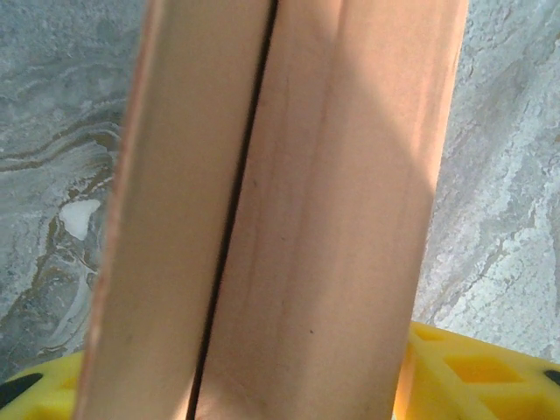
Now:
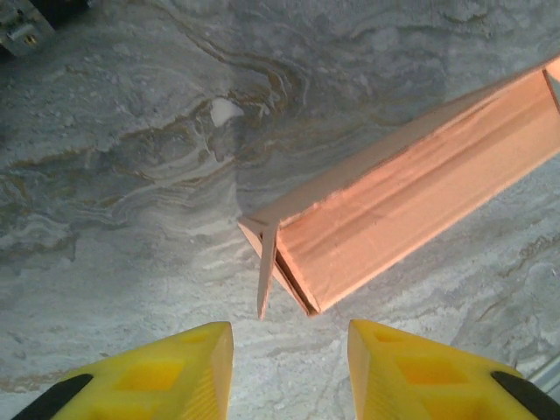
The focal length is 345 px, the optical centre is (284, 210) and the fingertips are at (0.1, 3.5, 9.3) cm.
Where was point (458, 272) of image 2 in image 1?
[496, 180]
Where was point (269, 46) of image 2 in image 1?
[73, 106]
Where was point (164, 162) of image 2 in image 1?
[59, 320]
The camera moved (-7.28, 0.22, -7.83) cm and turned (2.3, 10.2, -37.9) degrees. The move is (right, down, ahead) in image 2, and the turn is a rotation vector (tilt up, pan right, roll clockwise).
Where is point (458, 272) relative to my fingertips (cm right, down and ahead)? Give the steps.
Match in image 1: (496, 180)
Lens distortion: small
With the camera's turn undone = (496, 180) rotated by (-2.3, -10.2, 37.9) degrees = (396, 302)
Parallax in x = 396 - 458 = -62 px
Pixels from centre = 396 - 284 = 112 px
Depth = (focal length · move right - pixels from centre · move ahead) / parallax = (345 · (-7.28) - 112 · (-7.83)) / (-62) = (-2511.6 - (-876.96)) / (-62) = -1634.64 / (-62) = 26.4 cm
Right of the camera ≈ 13.5 cm
Down from the camera ≈ 4.8 cm
Offset = (right, down, depth) - fingertips = (13.5, 4.8, 26.4) - (0.1, 3.5, 9.3) = (13.4, 1.3, 17.1) cm
Between the fingers? no
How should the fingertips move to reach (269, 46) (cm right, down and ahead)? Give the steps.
Match in image 1: (73, 106)
Lens distortion: small
With the camera's turn undone = (73, 106) rotated by (-2.3, -10.2, 37.9) degrees = (109, -28)
Parallax in x = 109 - 269 = -160 px
Pixels from centre = 109 - 284 = -175 px
Depth = (focal length · move right - pixels from centre · move ahead) / parallax = (345 · (-7.28) - (-175) · (-7.83)) / (-160) = (-2511.6 - 1370.25) / (-160) = -3881.85 / (-160) = 24.3 cm
Right of the camera = (x - centre x) · depth / focal length = (269 - 284) · 24.3 / 345 = -1.1 cm
Down from the camera = (y - centre y) · depth / focal length = (46 - 210) · 24.3 / 345 = -11.6 cm
Offset = (right, down, depth) - fingertips = (-1.1, -11.6, 24.3) - (0.1, 3.5, 9.3) = (-1.2, -15.1, 15.0) cm
Between the fingers? no
